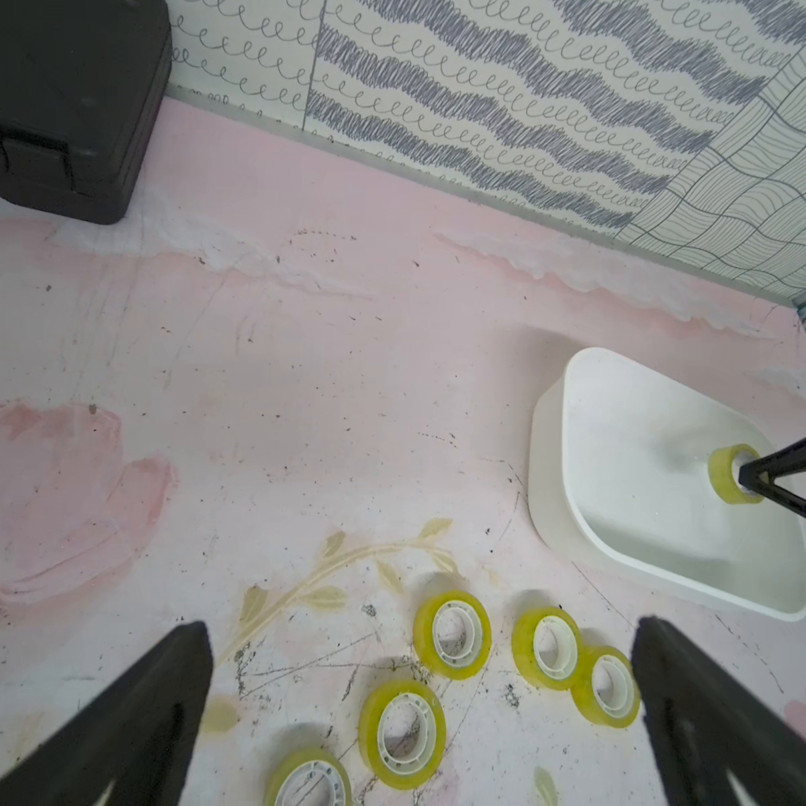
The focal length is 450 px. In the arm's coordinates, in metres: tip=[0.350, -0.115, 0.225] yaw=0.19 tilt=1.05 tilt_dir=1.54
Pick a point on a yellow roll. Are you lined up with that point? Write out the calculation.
Yellow roll: at (405, 768)
Spot straight below the gripper: (293, 671)
Offset right in the image: about 0.066 m
Offset up in the image: about -0.043 m
Image right, in the arm's axes = (cos(yaw), sin(yaw)) = (cos(0.19), sin(0.19)) = (0.982, 0.189)
Image up, in the arm's axes = (-sin(yaw), cos(yaw)) = (-0.189, 0.982)
Move = offset right * image right + offset up * image up = 0.066 * (0.982, 0.189) + (-0.043) * (-0.189, 0.982) = (0.073, -0.030) m
Goal = tip + move = (0.350, -0.115) + (0.073, -0.030) = (0.423, -0.145) m
Distance to move = sqrt(0.073^2 + (-0.030)^2) = 0.079 m
Lined up (within 0.02 m)? 0.079 >= 0.02, so no
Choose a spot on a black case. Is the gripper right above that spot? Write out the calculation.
Black case: at (2, 91)
Spot straight below the gripper: (293, 671)
Offset right in the image: about -0.218 m
Offset up in the image: about 0.275 m
Image right, in the arm's axes = (cos(yaw), sin(yaw)) = (cos(0.19), sin(0.19)) = (0.982, 0.189)
Image up, in the arm's axes = (-sin(yaw), cos(yaw)) = (-0.189, 0.982)
Move = offset right * image right + offset up * image up = -0.218 * (0.982, 0.189) + 0.275 * (-0.189, 0.982) = (-0.266, 0.229) m
Goal = tip + move = (0.350, -0.115) + (-0.266, 0.229) = (0.084, 0.114) m
Distance to move = sqrt((-0.266)^2 + 0.229^2) = 0.351 m
Lined up (within 0.02 m)? 0.351 >= 0.02, so no
